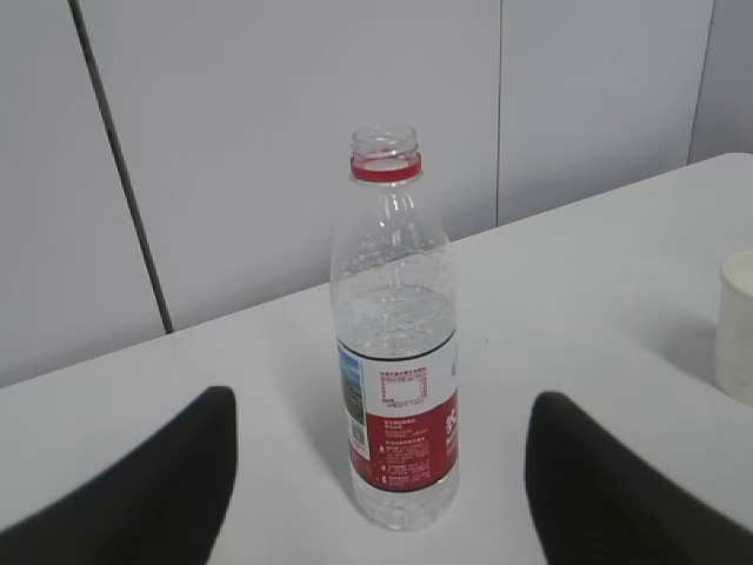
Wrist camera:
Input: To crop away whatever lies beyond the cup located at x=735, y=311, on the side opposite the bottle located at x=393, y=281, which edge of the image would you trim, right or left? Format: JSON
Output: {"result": "right"}
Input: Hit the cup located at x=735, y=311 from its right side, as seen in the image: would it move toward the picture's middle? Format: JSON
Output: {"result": "yes"}
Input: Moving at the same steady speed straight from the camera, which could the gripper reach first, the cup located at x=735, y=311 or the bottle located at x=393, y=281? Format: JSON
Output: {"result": "the bottle"}
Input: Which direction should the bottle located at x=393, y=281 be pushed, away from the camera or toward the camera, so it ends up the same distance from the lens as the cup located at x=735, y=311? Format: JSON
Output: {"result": "away from the camera"}
